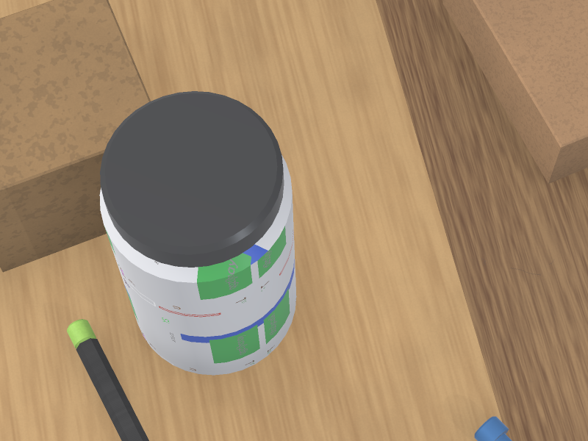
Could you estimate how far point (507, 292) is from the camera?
1.898ft

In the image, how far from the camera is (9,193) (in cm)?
52.8

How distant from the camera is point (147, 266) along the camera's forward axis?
468 millimetres

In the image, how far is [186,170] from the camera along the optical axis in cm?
46.2

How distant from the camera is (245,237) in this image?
0.45 m

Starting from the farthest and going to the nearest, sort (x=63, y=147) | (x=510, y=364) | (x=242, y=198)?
(x=510, y=364) → (x=63, y=147) → (x=242, y=198)

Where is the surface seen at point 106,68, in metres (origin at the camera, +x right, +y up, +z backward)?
(-0.076, 0.061, -0.545)

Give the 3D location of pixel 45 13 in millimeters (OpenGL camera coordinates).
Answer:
(-102, 85, -557)

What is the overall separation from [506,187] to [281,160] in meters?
0.17

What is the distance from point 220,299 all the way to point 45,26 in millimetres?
149

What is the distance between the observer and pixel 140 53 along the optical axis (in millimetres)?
630

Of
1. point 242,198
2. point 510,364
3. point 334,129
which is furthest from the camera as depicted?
point 334,129

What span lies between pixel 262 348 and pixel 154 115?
0.12m

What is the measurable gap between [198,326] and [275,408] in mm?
70

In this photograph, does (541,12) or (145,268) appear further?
(541,12)

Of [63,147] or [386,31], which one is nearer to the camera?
[63,147]

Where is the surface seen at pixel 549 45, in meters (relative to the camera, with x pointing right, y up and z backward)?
(0.111, 0.076, -0.589)

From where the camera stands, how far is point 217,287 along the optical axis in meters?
0.47

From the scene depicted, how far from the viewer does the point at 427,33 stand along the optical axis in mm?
634

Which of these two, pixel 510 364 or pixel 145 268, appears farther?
pixel 510 364

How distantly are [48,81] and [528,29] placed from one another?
0.21 metres

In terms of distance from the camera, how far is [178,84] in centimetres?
62.3

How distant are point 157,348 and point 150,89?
5.23 inches
